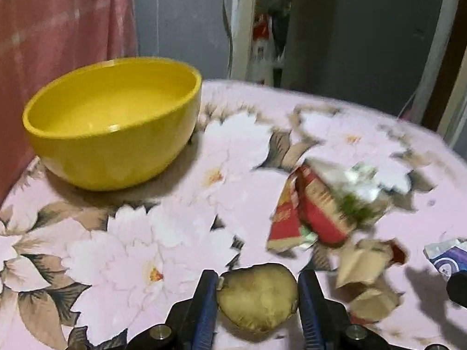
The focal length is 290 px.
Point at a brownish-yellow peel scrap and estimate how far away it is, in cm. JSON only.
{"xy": [258, 302], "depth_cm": 10.5}
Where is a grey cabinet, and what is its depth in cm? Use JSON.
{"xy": [361, 23], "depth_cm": 81.6}
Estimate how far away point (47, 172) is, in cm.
18.1
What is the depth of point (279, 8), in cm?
122.3
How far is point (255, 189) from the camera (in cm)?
19.9
